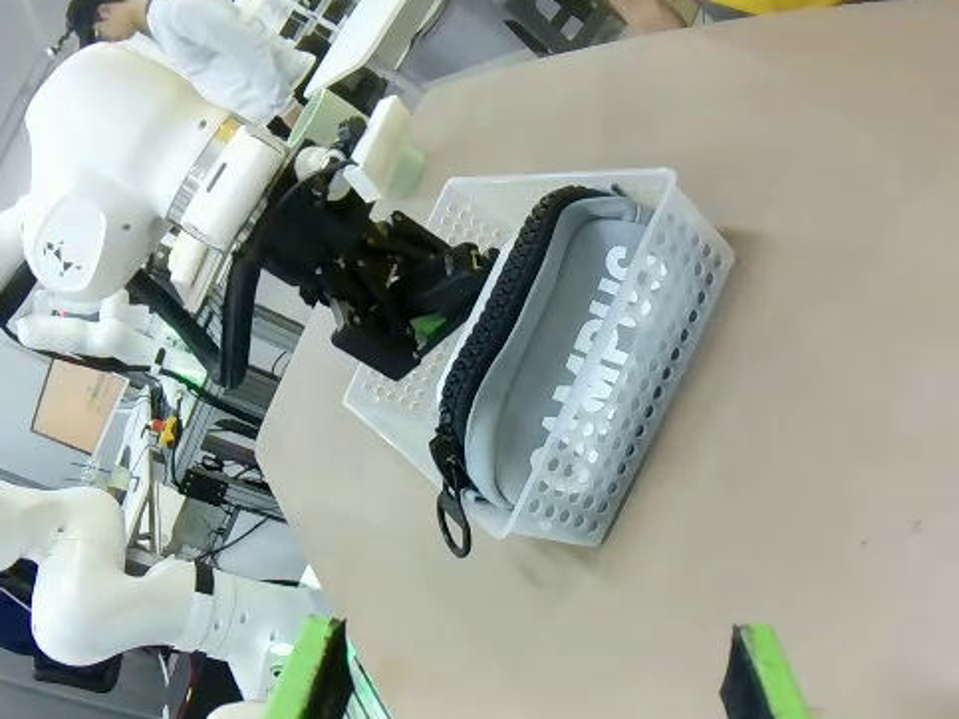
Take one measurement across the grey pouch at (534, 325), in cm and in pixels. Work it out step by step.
Physical size ~ 21.6 cm
Opposite edges: (440, 525), (598, 191)
Size in pixels = sqrt((598 - 440)**2 + (525 - 191)**2) = 369 px
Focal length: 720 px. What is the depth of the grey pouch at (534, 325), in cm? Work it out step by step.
Depth = focal length * physical size / size in pixels = 720 * 21.6 / 369 = 42.1 cm
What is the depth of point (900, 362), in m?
0.293
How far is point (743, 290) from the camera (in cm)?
38.7
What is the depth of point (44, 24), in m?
3.130
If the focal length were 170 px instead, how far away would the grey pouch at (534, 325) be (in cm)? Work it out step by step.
Depth = focal length * physical size / size in pixels = 170 * 21.6 / 369 = 10.0 cm
